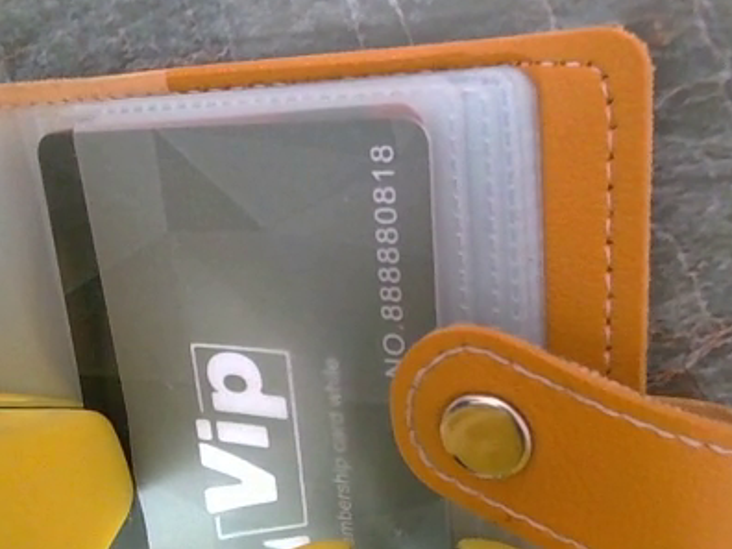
* **the spot at pixel (342, 472) camera distance:** 3.6 in
* **3D distance between the spot at pixel (601, 174) and the spot at pixel (230, 424):** 2.2 in
* **the spot at pixel (230, 424) depth (from camera):** 3.8 in
* **the spot at pixel (439, 239) camera depth:** 3.1 in
* **depth at the spot at pixel (557, 542):** 2.9 in
* **the spot at pixel (601, 174) z-depth:** 2.9 in
* **distance camera to the spot at pixel (196, 261):** 3.6 in
